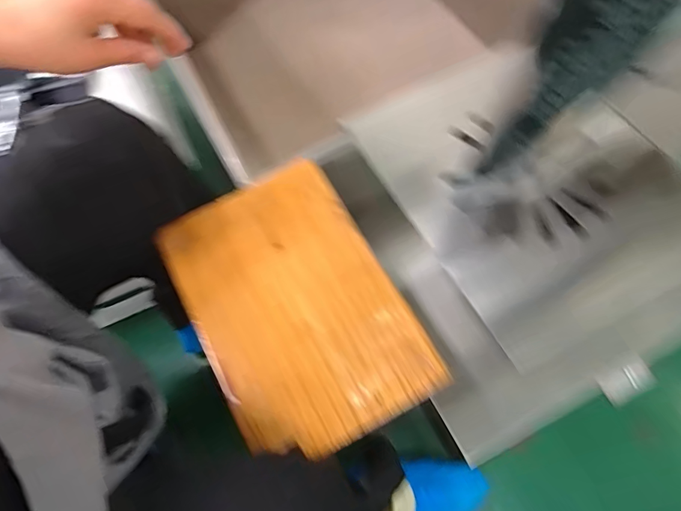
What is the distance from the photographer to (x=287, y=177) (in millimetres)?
540

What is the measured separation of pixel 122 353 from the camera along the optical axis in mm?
510

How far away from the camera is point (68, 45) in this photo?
0.308 meters

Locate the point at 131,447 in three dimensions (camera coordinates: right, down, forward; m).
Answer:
(-0.201, 0.185, 0.419)

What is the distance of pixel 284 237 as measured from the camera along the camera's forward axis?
0.501 m

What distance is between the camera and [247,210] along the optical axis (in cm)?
52.2

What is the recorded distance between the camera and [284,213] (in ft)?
1.688

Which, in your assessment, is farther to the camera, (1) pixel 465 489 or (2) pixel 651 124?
(1) pixel 465 489

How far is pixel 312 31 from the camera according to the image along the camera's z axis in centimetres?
108.8

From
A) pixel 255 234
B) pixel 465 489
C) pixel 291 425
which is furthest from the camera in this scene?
pixel 465 489

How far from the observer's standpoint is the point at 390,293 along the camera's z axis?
18.80 inches

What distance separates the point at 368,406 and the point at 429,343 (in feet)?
0.300

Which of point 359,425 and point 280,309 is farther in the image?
point 280,309

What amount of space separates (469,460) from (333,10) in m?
1.074

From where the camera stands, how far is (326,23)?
1.108 meters

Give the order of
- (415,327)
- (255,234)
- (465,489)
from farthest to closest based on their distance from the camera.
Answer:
(465,489) > (255,234) > (415,327)

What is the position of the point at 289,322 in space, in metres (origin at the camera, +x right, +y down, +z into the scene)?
(-0.054, 0.070, 0.454)

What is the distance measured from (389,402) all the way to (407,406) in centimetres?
1.8

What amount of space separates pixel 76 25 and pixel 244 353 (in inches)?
12.13

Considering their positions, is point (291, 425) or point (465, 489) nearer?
point (291, 425)

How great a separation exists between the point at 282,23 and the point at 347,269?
872 mm

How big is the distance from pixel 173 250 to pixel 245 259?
0.087 m

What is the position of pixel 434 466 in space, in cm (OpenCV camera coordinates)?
(14.4, 32.1, 66.4)
